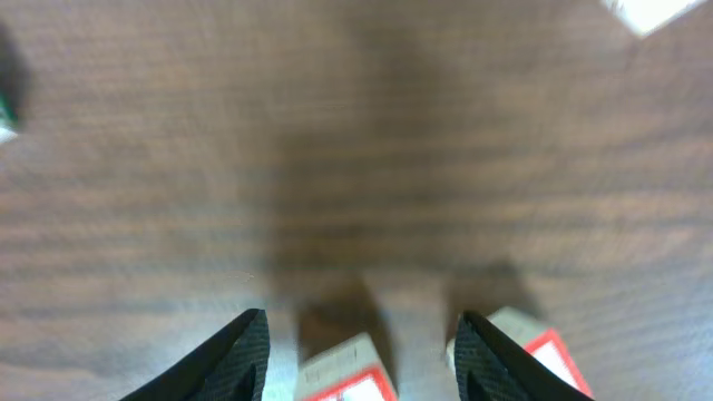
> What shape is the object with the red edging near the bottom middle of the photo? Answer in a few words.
A cube or small block
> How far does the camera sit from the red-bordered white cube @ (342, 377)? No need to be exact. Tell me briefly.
11cm, roughly.
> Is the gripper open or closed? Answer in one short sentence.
The gripper is open, with a gap between its two fingers.
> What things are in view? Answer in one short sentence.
Two black gripper fingers, two pale blocks with red edging, a white object at the top right and part of a green and white object at the left are in view on a brown wood-grain surface.
